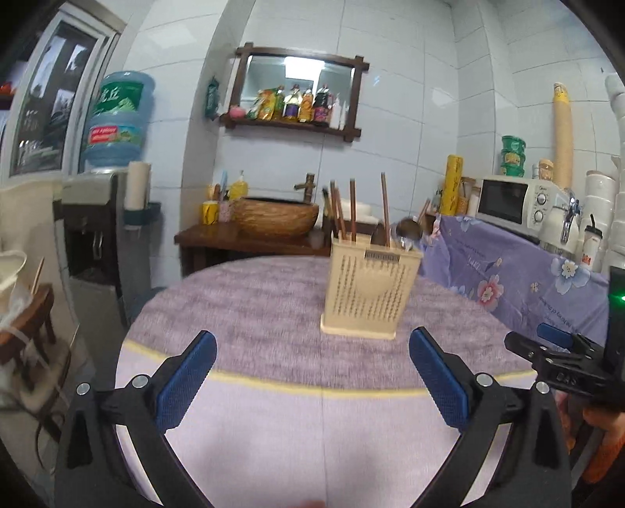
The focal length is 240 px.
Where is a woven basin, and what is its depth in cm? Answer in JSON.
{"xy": [257, 215], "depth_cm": 88.9}
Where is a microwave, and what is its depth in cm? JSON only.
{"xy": [515, 203], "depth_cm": 74.7}
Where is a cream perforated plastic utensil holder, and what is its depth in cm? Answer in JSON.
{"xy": [372, 279], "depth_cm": 34.9}
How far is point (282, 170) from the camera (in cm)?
123.8
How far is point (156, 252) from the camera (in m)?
0.903
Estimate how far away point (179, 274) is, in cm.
94.7
